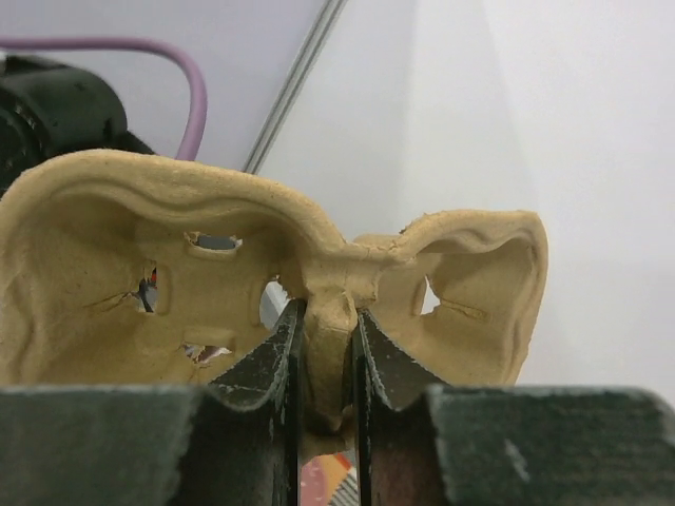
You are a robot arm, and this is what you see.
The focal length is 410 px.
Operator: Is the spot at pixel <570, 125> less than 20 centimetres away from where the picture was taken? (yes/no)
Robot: no
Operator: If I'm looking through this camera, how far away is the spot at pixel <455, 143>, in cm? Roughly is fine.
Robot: 68 centimetres
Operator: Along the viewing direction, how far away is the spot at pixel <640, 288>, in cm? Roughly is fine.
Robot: 51 centimetres
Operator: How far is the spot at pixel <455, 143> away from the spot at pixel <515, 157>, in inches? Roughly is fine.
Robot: 4 inches
